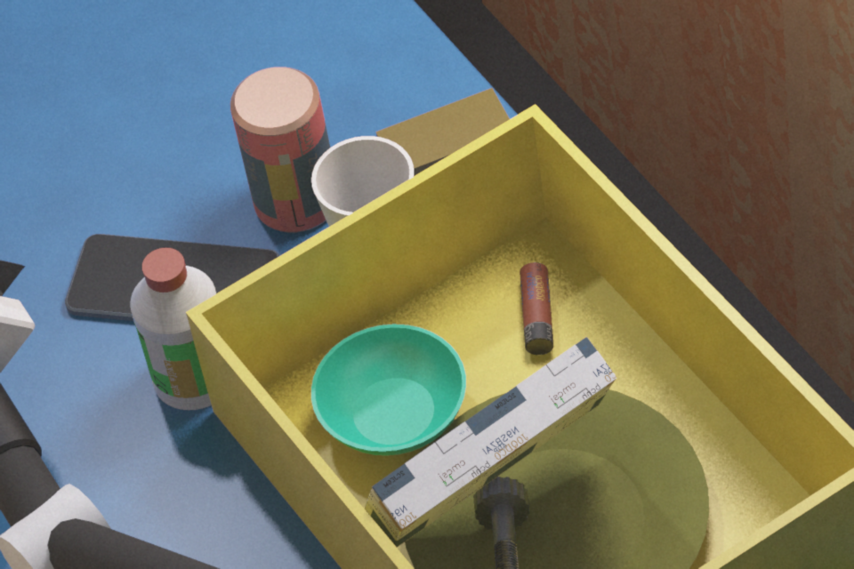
est. distance the battery at (536,308) to pixel (543,536) = 19 cm
the battery at (536,308) depth from viewpoint = 250 cm
depth reading for the can at (281,145) = 252 cm
the box at (489,443) distance from viewpoint = 230 cm
estimated depth of pixel (543,536) = 240 cm
